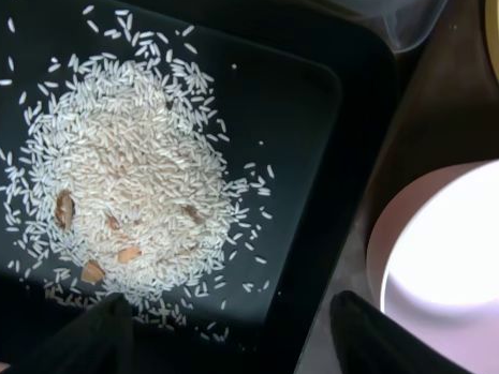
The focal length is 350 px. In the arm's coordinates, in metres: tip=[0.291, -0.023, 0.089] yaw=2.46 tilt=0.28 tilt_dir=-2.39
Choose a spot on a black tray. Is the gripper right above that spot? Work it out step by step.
Black tray: at (307, 94)
Spot straight below the gripper: (219, 218)
Offset right in the image: about 0.046 m
Offset up in the image: about 0.066 m
Image right, in the arm's axes = (cos(yaw), sin(yaw)) = (cos(2.46), sin(2.46)) = (-0.777, 0.630)
Image up, in the arm's axes = (-sin(yaw), cos(yaw)) = (-0.630, -0.777)
Move = offset right * image right + offset up * image up = 0.046 * (-0.777, 0.630) + 0.066 * (-0.630, -0.777) = (-0.077, -0.022) m
Goal = tip + move = (0.291, -0.023) + (-0.077, -0.022) = (0.214, -0.045) m
Distance to move = sqrt((-0.077)^2 + (-0.022)^2) = 0.080 m
Lined up (within 0.02 m)? 0.080 >= 0.02, so no
